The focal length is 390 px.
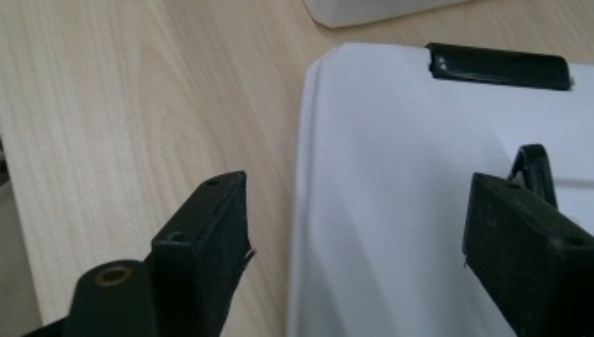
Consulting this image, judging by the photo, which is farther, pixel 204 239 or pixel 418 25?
pixel 418 25

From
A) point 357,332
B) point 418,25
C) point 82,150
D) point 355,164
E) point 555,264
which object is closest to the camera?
point 555,264

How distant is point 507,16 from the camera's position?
221 mm

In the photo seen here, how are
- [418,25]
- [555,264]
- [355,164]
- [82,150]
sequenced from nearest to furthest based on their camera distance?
[555,264]
[355,164]
[82,150]
[418,25]

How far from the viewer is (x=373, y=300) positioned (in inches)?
5.42

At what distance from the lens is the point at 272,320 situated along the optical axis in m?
0.160

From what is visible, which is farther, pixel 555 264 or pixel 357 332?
pixel 357 332

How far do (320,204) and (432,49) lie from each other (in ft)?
0.294

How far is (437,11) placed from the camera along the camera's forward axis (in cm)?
21.8

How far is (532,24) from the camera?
8.70 inches

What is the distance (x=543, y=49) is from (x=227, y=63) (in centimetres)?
17.9

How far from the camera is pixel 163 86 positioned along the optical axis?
191mm

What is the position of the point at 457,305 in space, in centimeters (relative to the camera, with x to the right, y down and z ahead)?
(5.9, 5.1, 13.9)

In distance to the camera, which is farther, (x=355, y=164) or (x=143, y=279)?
(x=355, y=164)

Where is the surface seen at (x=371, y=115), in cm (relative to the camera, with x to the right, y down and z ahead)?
(3.2, -2.2, 16.1)

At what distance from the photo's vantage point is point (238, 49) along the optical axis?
201 mm

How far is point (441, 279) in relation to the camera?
14.2 centimetres

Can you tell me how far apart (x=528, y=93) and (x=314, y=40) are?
0.354 ft

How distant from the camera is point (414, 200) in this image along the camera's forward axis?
150 millimetres

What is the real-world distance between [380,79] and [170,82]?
10.1 cm

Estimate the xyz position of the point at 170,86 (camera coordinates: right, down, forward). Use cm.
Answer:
(-6.1, -4.0, 19.2)

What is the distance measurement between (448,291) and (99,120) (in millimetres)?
168

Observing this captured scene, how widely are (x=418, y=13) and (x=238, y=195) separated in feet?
0.581
